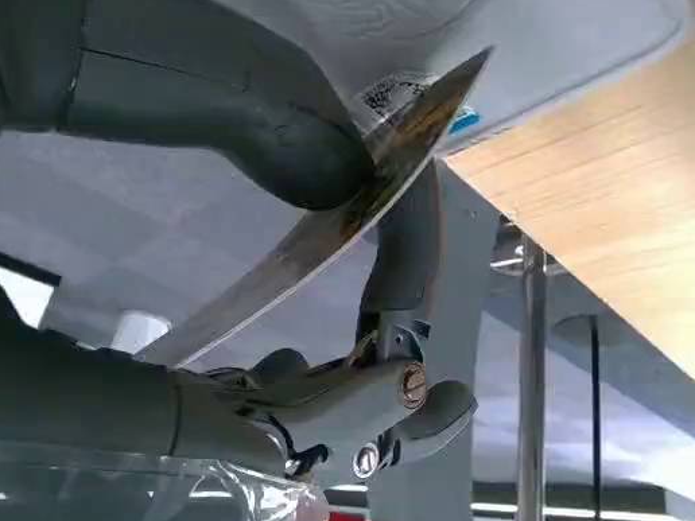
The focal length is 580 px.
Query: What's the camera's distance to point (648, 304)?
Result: That's 27.6 cm.
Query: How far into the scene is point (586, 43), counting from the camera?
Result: About 11.4 cm.
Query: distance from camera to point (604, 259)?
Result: 24.8 cm from the camera.
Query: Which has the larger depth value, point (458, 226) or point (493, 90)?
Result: Point (458, 226) is further.
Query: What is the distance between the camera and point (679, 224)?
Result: Around 21.8 cm.
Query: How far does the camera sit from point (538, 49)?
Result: Roughly 11.7 cm.
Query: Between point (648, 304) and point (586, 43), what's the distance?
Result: About 20.0 cm.
